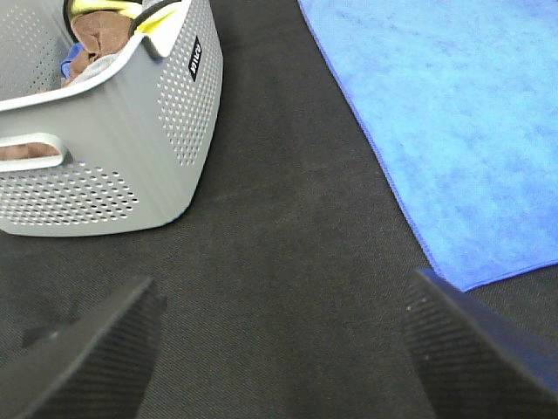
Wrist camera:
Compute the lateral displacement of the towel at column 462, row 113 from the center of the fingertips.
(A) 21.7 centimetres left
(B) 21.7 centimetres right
B

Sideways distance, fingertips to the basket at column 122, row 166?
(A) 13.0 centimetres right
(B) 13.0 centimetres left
B

